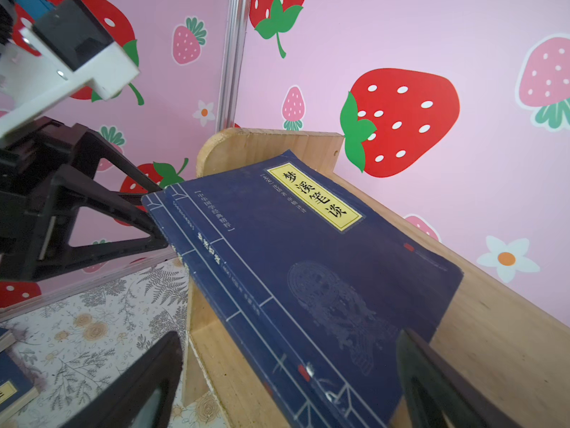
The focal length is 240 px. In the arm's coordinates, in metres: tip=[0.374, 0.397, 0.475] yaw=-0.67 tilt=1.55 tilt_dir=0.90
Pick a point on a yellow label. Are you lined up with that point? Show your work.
Yellow label: at (317, 198)
Going straight down, the gripper lands at: (274, 376)
Error right in the picture ≈ 0.024 m
Error up in the picture ≈ 0.121 m
Picture right, in the arm's axes = (cos(yaw), sin(yaw)) = (cos(-0.67), sin(-0.67)) = (0.784, -0.621)
Picture up, in the arm's axes = (-sin(yaw), cos(yaw)) = (0.621, 0.784)
Move = error right × picture right + error up × picture up = 0.024 × (0.784, -0.621) + 0.121 × (0.621, 0.784) = (0.094, 0.080) m
Target = tip + move = (0.374, 0.397) + (0.094, 0.080) = (0.468, 0.477) m
Length of the move = √(0.094² + 0.080²) = 0.123 m
Lined up (within 0.02 m)? 0.123 ≥ 0.02, so no
